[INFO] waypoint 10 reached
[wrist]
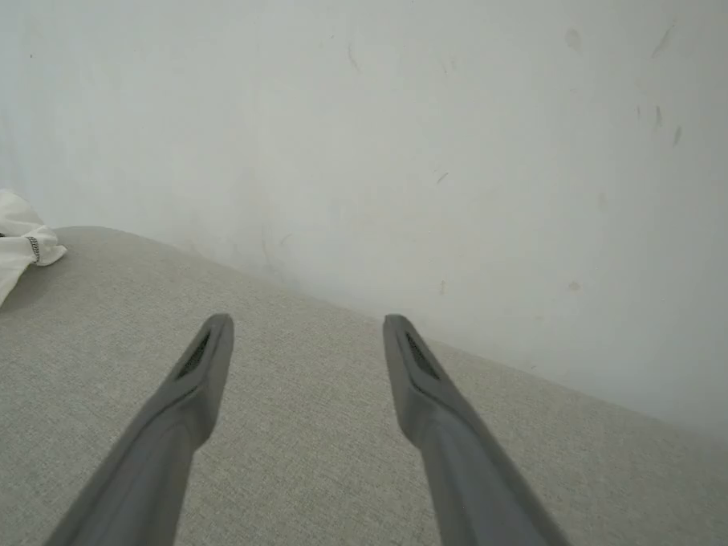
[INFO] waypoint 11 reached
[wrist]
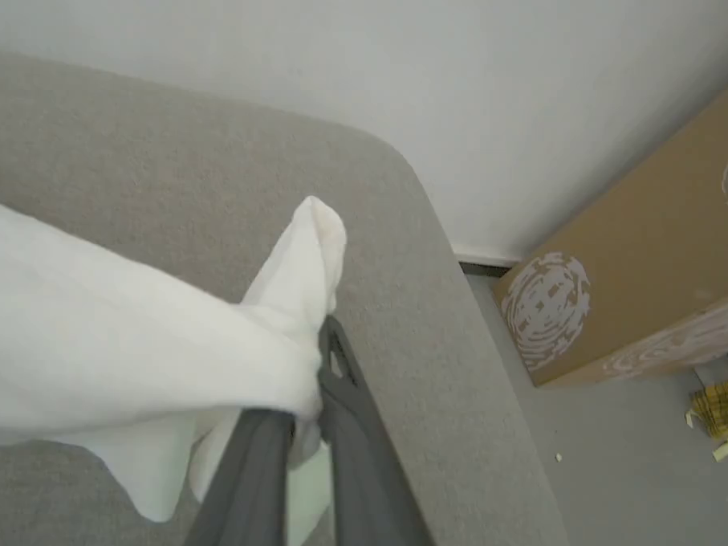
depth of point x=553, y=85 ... 582 mm
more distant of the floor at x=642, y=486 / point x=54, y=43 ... the floor at x=642, y=486
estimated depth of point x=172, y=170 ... 285 mm
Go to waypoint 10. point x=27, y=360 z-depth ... 257 mm
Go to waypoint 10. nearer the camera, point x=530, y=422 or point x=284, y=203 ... point x=530, y=422
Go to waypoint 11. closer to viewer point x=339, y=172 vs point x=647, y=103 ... point x=339, y=172
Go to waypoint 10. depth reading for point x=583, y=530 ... 222 mm
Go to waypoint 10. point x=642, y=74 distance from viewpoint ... 325 mm
